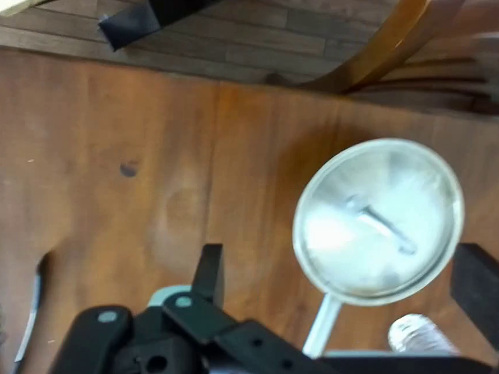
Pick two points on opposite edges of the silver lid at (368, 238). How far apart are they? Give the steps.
Physical span ≈ 19.3 cm
Edges: (338, 298), (418, 143)
Span in the image = √((418 − 338)² + (298 − 143)²) = 174 px
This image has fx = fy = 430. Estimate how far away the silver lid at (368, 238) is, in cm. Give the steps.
Distance from the camera = focal length × physical span ÷ span in the image = 430 × 19.3 ÷ 174 = 47.7 cm
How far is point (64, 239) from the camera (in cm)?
51.8
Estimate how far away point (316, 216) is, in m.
0.470
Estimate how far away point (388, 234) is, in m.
0.482
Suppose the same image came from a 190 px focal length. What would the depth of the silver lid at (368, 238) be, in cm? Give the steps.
Distance from the camera = focal length × physical span ÷ span in the image = 190 × 19.3 ÷ 174 = 21.1 cm
